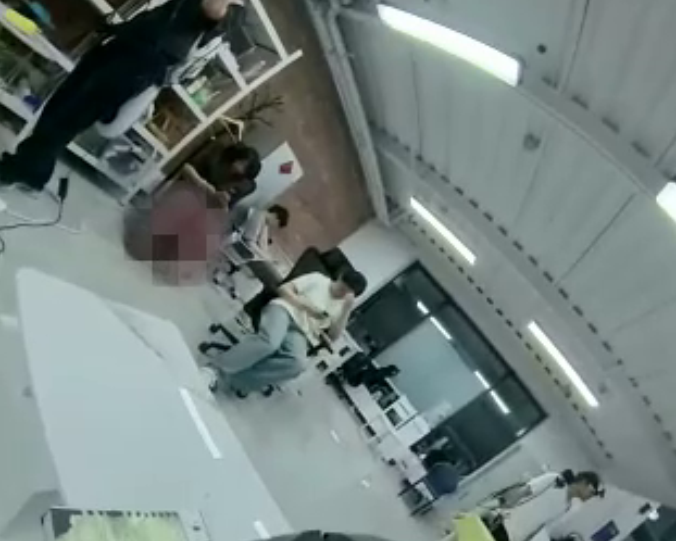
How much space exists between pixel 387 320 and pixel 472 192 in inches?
89.24

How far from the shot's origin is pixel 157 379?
2.212 feet

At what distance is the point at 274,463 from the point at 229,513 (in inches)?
54.67

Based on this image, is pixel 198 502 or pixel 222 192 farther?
pixel 222 192

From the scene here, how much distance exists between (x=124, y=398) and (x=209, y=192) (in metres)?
2.30

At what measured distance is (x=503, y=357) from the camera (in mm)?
4523

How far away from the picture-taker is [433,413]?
438.6 centimetres

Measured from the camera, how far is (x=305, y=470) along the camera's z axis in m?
2.00

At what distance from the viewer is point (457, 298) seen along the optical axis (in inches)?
196.05

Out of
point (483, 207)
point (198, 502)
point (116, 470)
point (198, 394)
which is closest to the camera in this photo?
point (116, 470)

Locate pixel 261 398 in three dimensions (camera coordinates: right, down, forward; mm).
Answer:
(-576, 946, 2286)

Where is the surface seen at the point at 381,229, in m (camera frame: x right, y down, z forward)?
(0.704, -0.684, 5.527)

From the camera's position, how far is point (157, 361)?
729mm

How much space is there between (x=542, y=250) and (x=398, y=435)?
3.09 m

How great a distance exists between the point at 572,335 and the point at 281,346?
316.6 cm

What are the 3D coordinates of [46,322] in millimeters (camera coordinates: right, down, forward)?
(-550, 63, 493)

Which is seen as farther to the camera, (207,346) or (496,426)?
(496,426)

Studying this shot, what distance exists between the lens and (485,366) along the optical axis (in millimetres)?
4526

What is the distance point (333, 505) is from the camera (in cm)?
193.8

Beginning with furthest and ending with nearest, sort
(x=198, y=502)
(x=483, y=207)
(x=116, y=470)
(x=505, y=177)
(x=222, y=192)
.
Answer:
(x=483, y=207)
(x=505, y=177)
(x=222, y=192)
(x=198, y=502)
(x=116, y=470)

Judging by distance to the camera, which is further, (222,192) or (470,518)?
(222,192)

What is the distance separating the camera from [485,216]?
13.019 feet

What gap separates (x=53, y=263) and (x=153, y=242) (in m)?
1.05
